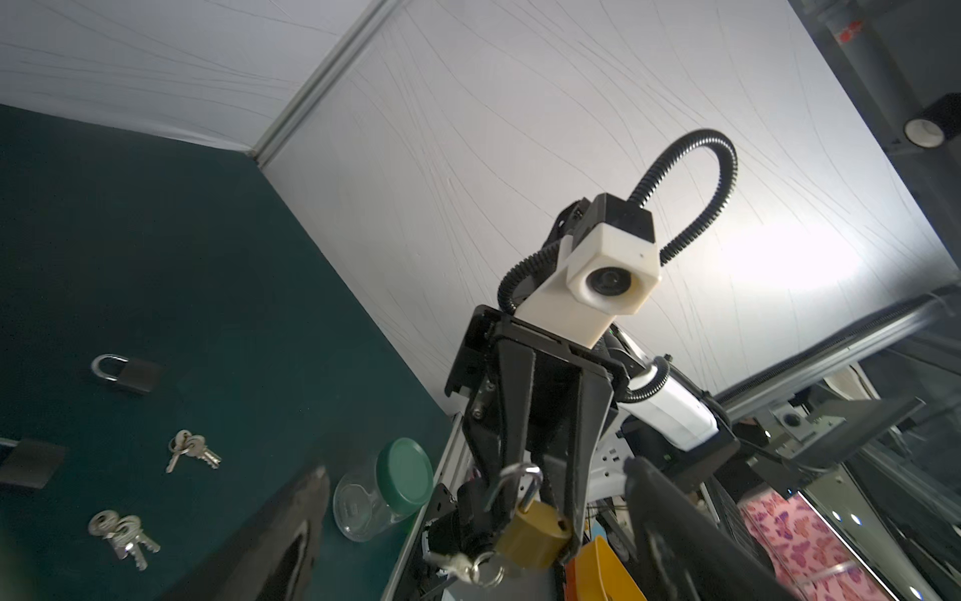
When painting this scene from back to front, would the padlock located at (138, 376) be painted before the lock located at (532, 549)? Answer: yes
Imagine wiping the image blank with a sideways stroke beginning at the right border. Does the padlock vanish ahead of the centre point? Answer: no
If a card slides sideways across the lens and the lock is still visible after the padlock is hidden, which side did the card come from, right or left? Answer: left
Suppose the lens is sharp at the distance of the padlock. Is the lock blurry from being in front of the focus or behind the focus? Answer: in front of the focus
